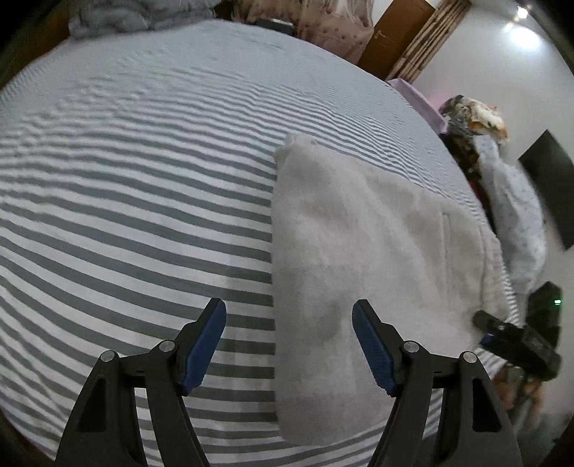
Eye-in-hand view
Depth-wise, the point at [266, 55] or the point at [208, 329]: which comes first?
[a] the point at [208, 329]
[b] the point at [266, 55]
a
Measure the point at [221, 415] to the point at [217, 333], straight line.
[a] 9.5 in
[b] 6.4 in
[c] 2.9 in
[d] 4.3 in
c
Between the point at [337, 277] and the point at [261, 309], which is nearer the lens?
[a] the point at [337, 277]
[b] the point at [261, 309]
a
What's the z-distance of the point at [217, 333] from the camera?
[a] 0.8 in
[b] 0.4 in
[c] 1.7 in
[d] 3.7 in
d
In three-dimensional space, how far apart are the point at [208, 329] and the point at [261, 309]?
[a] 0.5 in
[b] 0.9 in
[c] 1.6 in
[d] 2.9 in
d
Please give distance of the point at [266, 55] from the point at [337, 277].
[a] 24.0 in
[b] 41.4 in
a
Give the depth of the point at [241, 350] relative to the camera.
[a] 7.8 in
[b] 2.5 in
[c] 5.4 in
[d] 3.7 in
c
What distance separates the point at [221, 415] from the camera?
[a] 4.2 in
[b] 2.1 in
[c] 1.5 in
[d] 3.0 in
a
